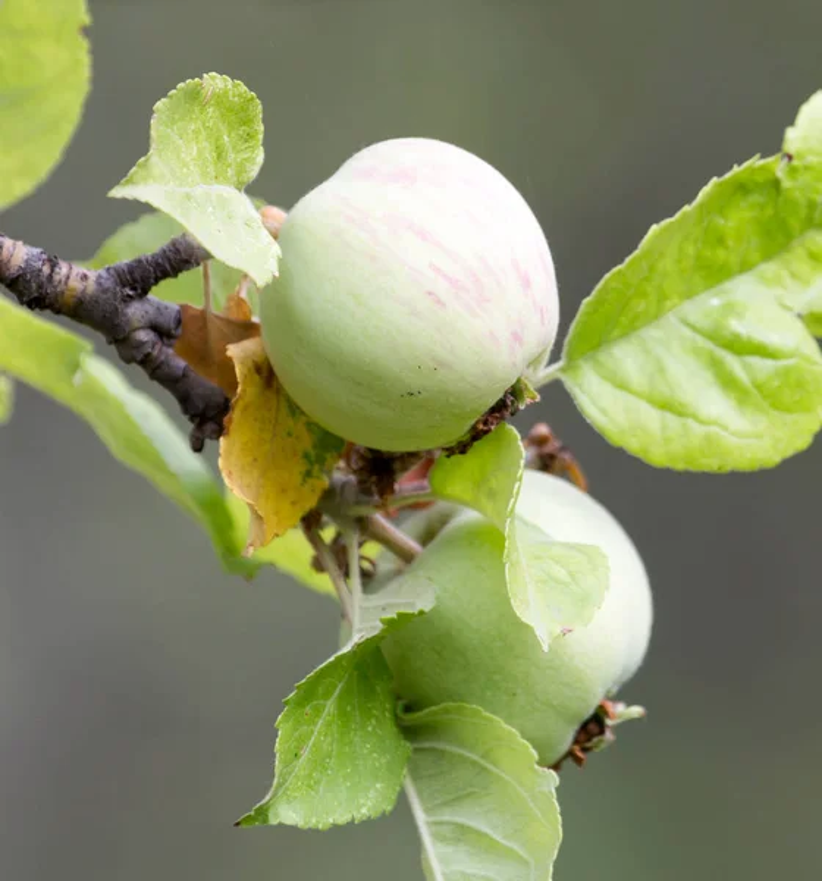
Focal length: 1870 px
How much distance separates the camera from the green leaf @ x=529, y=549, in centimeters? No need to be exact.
About 35 cm.
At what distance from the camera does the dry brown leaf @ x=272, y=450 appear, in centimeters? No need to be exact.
About 36 cm.
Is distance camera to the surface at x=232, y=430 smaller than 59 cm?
Yep.
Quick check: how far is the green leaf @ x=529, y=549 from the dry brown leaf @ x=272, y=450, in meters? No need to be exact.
About 0.05 m.
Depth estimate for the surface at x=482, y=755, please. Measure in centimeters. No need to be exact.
About 36 cm.
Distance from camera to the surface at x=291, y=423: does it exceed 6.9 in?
Yep.
